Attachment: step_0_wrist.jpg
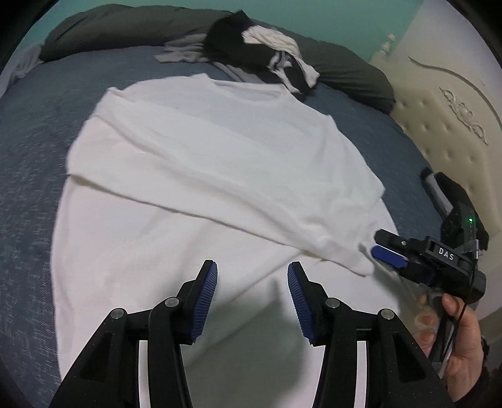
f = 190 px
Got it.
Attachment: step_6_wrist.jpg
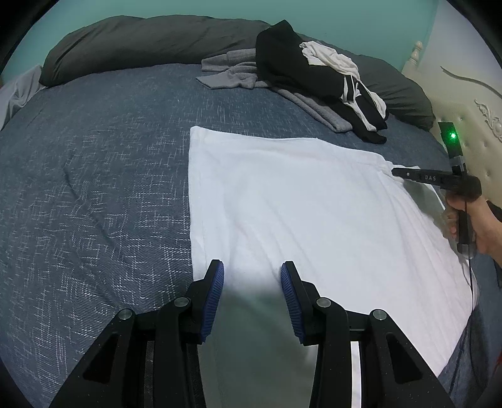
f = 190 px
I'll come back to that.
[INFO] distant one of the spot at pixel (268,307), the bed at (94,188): The bed at (94,188)
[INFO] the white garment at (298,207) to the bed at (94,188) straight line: 19.4cm
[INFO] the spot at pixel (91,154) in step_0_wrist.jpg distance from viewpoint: 14.5cm
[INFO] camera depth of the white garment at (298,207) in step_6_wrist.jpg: 16.6cm
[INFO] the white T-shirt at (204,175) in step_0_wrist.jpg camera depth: 18.7cm
